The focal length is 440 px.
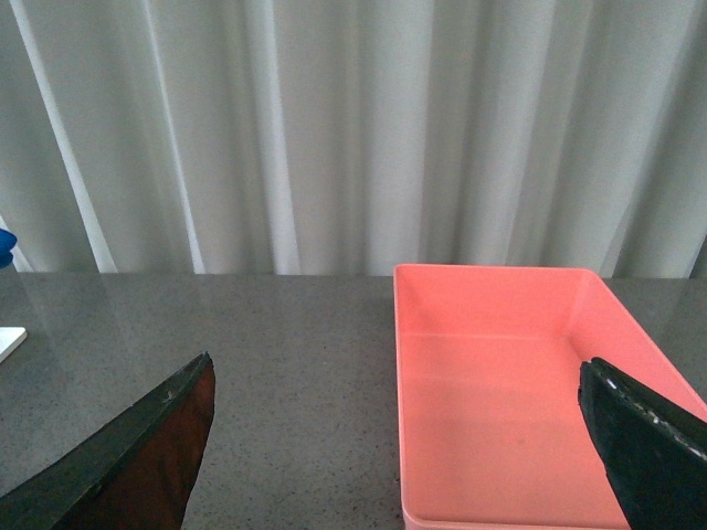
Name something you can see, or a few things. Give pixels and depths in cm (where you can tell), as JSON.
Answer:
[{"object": "towel", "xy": [6, 245]}, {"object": "empty bin", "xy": [508, 387], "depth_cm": 50.9}]

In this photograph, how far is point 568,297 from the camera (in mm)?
557

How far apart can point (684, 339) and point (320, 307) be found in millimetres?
503

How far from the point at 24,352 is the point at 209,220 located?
307mm

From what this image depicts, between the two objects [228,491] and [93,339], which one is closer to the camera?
[228,491]

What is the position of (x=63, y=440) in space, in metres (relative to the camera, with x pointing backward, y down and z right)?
(-0.451, 0.176, -0.301)

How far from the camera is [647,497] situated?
7.9 centimetres

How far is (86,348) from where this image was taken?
581 mm

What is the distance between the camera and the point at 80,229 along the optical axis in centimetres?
74.9

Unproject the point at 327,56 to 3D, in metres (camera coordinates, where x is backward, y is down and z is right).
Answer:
(-0.592, -0.289, -0.035)

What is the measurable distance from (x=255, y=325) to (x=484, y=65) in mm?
477

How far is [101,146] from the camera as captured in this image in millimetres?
656

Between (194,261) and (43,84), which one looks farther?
(194,261)

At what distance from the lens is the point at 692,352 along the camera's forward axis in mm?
563

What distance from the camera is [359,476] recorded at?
16.26 inches

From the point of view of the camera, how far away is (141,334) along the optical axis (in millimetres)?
606

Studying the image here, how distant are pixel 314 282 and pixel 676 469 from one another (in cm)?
66.8

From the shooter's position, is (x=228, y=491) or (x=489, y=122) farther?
(x=489, y=122)
